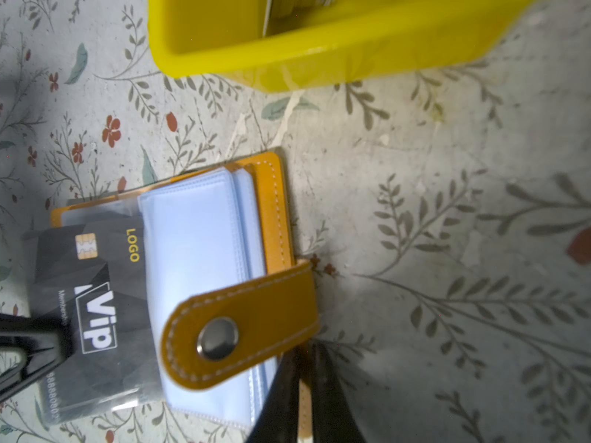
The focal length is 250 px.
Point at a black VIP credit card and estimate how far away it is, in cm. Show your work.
Pixel: (84, 260)
Edge pixels: (81, 225), (103, 412)
Span in the image = √((103 - 81)² + (412 - 225)²) = 188 px
True span ≈ 8.7 cm
Depth = focal length · true span / span in the image = 250 · 8.7 / 188 = 11.6 cm
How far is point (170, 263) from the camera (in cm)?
11.2
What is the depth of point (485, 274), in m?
0.073
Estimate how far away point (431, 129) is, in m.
0.077
